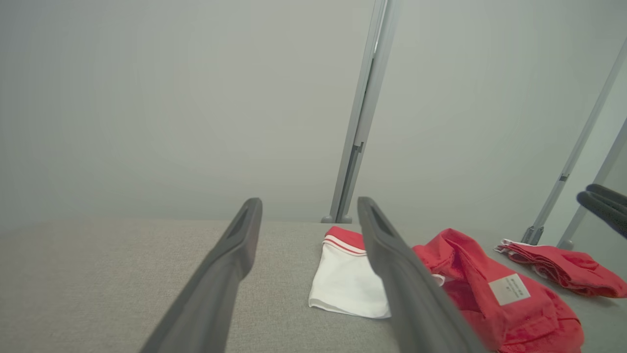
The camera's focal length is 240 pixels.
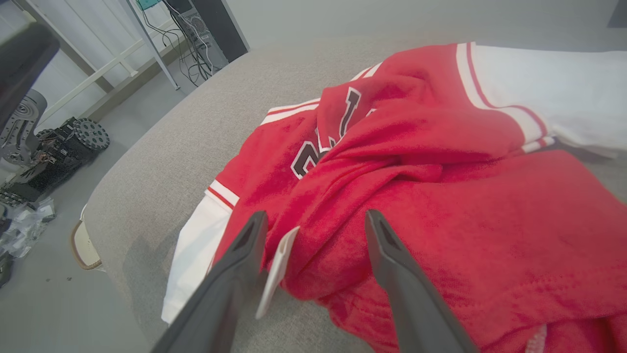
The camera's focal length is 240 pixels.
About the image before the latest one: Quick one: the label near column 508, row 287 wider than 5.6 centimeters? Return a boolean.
False

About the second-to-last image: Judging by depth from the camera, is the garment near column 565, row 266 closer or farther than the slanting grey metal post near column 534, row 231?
Closer

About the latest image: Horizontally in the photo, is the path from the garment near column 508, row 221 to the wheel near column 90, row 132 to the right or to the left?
Left

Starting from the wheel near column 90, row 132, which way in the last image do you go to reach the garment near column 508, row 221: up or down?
Down

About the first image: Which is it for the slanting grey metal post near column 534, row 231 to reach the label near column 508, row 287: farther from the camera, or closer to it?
Closer

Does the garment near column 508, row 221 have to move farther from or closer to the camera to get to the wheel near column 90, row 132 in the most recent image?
Farther

